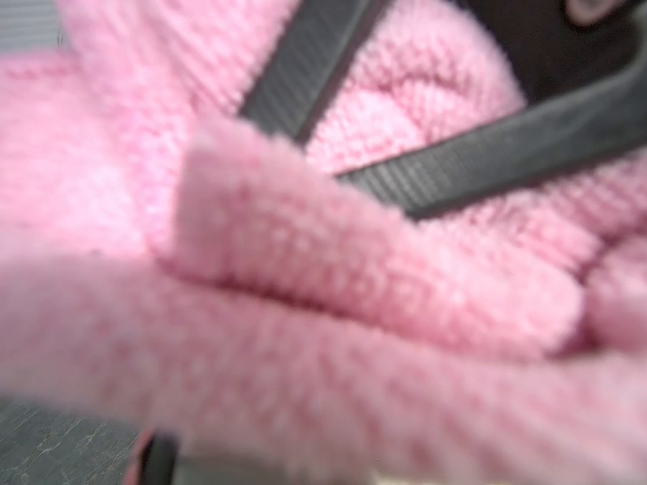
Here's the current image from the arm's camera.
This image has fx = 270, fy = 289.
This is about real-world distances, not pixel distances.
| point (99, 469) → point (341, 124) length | 0.321 meters |
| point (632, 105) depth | 0.043 meters |
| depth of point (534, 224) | 0.047 meters |
